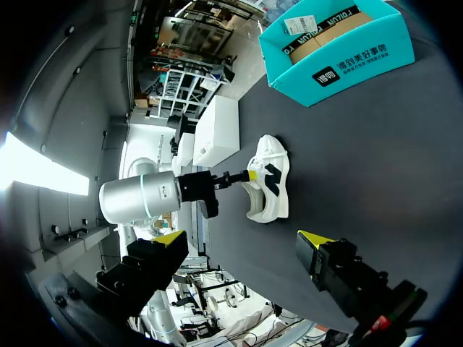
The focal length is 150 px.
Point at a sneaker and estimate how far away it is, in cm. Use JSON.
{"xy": [268, 193], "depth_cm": 42.5}
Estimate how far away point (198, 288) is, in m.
1.527
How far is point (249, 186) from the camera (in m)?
0.475
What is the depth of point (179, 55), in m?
2.255
